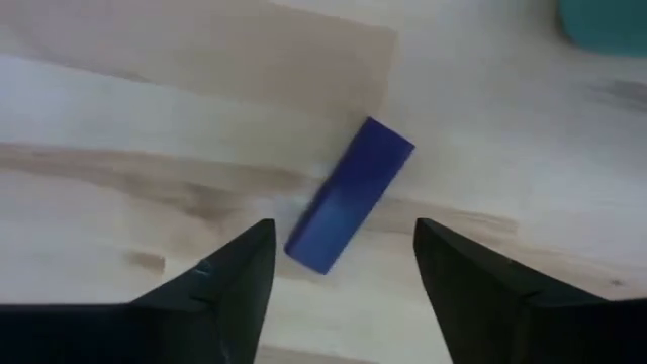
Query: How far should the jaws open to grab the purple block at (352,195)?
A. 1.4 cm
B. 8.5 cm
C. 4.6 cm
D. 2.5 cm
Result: D
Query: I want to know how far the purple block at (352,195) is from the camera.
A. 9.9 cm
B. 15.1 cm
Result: B
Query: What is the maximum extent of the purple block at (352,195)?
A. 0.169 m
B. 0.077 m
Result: B
